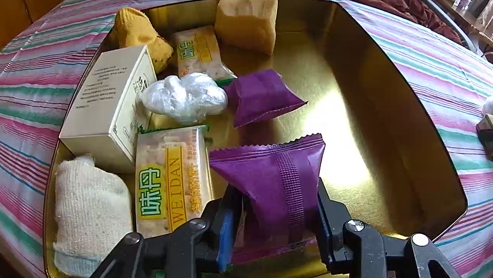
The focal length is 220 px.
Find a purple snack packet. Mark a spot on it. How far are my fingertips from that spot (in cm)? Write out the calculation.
Where the fingertips would meet: pixel (274, 181), depth ≈ 13.1 cm
Purple snack packet: pixel (259, 96), depth ≈ 16.1 cm
Ahead = object depth - fingertip depth = 16.1 - 13.1 = 3.0 cm
Right of the fingertips ≈ -1.1 cm
Down from the fingertips ≈ -5.4 cm
Straight-line distance = √(ahead² + right² + down²) = √(3.0² + (-1.1)² + (-5.4)²) = 6.3 cm
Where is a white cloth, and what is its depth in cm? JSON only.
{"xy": [92, 199], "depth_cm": 8.7}
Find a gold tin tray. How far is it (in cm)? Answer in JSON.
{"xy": [387, 165], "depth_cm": 17.9}
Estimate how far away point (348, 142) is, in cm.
19.0
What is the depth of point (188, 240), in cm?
6.8
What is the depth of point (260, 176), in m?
0.10
